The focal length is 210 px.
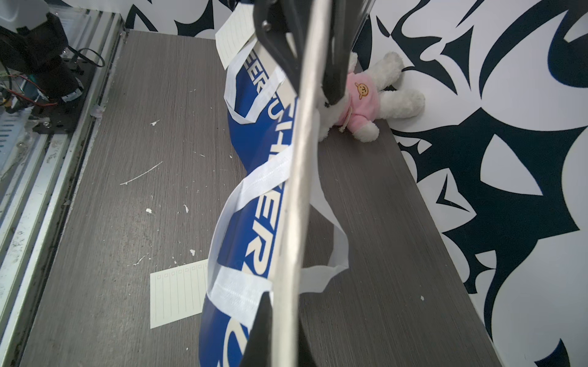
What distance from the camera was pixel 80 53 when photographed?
46.8 centimetres

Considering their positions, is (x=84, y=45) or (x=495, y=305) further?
(x=84, y=45)

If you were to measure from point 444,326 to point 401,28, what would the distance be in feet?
2.143

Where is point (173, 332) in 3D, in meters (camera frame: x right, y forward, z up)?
(-0.154, 0.290, -0.194)

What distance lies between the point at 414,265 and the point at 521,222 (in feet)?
0.582

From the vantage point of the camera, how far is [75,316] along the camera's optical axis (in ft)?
0.915

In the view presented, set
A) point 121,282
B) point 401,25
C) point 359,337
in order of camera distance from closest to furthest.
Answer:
point 121,282 < point 359,337 < point 401,25

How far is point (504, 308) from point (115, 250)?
664 millimetres

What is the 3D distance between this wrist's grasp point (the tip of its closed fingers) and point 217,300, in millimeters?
76

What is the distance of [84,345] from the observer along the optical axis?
0.877 feet

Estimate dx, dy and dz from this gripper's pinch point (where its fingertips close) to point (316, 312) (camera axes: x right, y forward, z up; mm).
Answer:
(53, 240, -143)

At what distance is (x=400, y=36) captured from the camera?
553 millimetres

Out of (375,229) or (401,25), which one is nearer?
(375,229)

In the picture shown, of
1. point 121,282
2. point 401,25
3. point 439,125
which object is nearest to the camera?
point 121,282

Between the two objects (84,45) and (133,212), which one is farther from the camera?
(84,45)

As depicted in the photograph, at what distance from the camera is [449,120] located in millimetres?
447

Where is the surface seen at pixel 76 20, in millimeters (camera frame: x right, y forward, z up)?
(-532, 530, 399)

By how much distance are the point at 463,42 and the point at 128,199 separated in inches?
27.67

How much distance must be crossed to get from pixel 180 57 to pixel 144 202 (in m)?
0.400

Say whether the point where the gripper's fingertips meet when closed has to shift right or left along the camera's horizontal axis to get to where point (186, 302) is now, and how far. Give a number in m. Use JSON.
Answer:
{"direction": "left", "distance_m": 0.145}

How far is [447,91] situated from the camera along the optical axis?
44.9 centimetres

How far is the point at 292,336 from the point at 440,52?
24.28 inches

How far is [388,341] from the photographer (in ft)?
1.104

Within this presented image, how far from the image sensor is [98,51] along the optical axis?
0.496 metres

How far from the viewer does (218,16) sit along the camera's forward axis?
616 mm

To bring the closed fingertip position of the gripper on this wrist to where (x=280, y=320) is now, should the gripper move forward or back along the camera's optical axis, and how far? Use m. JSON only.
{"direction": "back", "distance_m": 0.026}

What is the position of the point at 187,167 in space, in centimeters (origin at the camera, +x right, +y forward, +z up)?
(-19.1, 41.1, 3.4)
